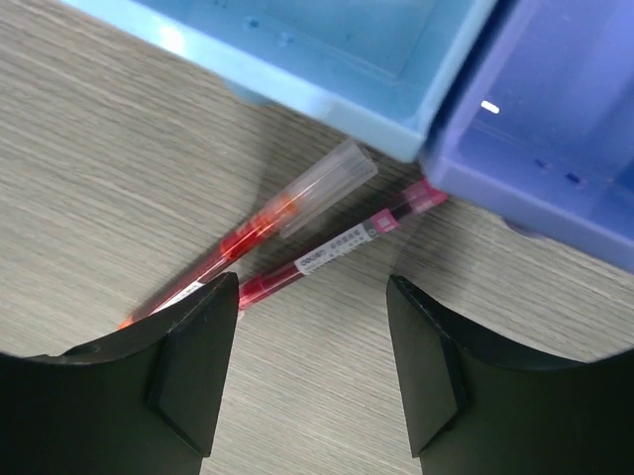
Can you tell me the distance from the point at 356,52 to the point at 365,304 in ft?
0.304

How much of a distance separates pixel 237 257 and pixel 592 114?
0.413 feet

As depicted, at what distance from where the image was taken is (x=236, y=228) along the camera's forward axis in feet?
0.502

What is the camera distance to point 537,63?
109 millimetres

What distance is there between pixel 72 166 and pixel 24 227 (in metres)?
0.045

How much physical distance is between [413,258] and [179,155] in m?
0.095

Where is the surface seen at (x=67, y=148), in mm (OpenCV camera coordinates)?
(-99, -35, 151)

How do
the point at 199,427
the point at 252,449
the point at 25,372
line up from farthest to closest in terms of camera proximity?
the point at 252,449 > the point at 199,427 > the point at 25,372

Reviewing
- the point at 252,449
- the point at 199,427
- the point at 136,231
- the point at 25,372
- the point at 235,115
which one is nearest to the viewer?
the point at 25,372

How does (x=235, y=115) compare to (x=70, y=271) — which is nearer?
(x=235, y=115)

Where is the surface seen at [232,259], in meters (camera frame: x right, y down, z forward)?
(-0.033, 0.009, 0.150)

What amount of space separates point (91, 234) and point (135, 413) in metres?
0.124

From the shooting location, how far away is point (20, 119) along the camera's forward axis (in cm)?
14.9

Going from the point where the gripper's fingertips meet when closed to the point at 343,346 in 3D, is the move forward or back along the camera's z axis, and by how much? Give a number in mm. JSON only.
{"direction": "forward", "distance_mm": 19}

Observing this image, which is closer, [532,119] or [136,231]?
[532,119]

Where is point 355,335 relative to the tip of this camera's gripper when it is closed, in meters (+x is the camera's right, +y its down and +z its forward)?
(0.018, 0.024, 0.016)

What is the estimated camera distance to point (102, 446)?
6.3 centimetres

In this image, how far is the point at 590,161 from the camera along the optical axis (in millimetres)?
118

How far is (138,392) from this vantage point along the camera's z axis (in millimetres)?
69

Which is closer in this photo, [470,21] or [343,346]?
[470,21]

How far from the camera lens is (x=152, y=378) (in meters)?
0.074

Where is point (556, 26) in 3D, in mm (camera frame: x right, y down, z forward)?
(65, -58, 105)

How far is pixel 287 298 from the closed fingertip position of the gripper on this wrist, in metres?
0.019

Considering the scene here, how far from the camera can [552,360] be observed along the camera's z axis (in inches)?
2.69

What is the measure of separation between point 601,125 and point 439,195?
50 mm

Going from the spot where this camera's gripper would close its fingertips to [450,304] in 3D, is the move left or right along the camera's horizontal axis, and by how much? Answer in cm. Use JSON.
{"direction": "right", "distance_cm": 5.4}

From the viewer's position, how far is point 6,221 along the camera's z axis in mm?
172
